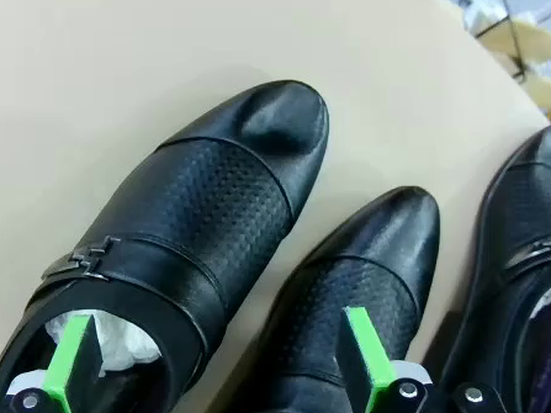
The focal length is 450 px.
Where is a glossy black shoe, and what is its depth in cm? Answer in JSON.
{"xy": [171, 255], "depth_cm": 18.9}
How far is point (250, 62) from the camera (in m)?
0.285
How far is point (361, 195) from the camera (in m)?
0.284
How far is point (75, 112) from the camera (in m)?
0.262
